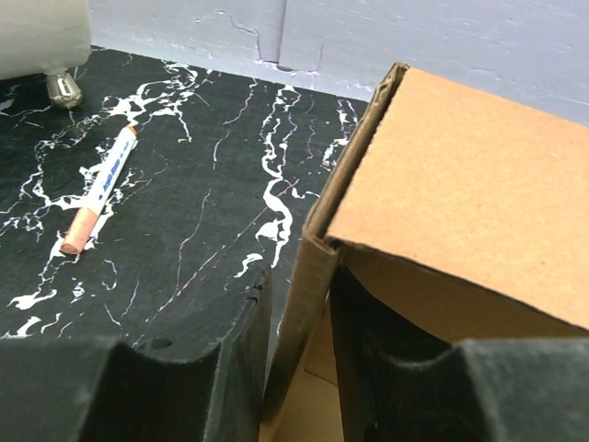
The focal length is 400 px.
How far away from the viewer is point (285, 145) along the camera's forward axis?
0.352 metres

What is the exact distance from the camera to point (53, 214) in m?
0.270

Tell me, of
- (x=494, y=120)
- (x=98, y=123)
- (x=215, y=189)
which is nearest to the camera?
(x=494, y=120)

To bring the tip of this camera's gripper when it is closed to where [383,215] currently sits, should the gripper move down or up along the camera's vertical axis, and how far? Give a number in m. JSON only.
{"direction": "up", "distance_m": 0.020}

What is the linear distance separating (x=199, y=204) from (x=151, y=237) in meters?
0.042

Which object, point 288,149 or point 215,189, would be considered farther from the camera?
point 288,149

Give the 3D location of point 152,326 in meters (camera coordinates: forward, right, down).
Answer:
(0.227, -0.081, 0.060)

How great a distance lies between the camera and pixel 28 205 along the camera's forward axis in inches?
10.70

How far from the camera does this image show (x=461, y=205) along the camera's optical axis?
0.071m

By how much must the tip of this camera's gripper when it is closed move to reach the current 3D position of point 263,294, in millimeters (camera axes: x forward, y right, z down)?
(-24, -12, 4)

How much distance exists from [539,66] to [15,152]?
1.568ft

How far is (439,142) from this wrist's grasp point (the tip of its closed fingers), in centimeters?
8.1

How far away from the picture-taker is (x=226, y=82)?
15.97 inches

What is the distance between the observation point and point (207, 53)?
421 mm

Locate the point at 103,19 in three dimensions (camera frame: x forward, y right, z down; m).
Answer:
(0.417, -0.198, -0.209)

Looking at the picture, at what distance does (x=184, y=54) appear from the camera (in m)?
0.419

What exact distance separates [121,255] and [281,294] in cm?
10.5

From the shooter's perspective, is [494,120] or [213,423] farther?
[494,120]

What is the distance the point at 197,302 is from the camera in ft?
0.789

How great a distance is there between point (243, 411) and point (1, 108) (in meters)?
0.361

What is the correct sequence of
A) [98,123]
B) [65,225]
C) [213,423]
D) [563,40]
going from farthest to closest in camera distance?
1. [563,40]
2. [98,123]
3. [65,225]
4. [213,423]

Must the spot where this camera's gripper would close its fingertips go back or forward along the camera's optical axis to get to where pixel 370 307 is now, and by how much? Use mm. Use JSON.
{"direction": "back", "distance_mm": 49}

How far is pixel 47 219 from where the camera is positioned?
26.6 centimetres

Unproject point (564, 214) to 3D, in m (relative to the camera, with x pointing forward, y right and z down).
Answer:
(0.075, 0.052, -0.001)

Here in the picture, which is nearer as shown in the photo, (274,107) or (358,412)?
(358,412)

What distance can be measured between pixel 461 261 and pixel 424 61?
0.397 m

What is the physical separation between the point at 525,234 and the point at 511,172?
0.016 meters
